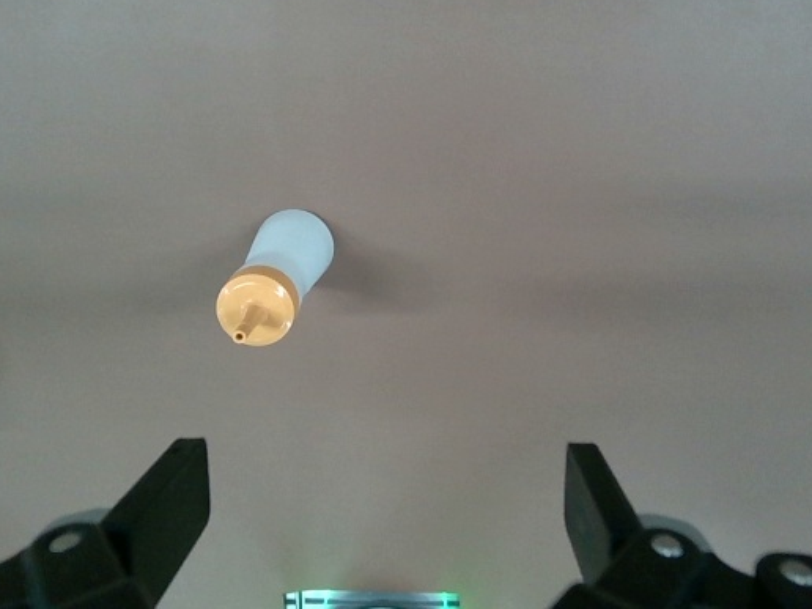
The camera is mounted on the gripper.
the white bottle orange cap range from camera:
470 millimetres
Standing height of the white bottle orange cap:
181 millimetres
